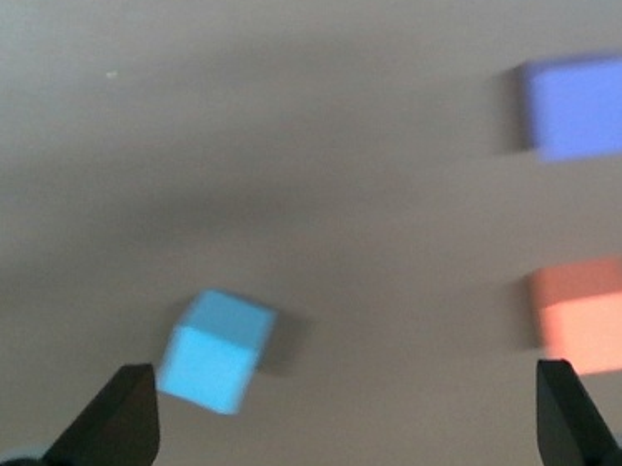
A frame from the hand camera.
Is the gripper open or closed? Open
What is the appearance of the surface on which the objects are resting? A plain grey-brown surface
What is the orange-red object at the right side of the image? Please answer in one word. Block
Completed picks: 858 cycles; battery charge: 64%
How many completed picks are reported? The reported number of completed picks is 858 cycles.
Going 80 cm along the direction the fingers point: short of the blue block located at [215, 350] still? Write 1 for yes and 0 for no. 0
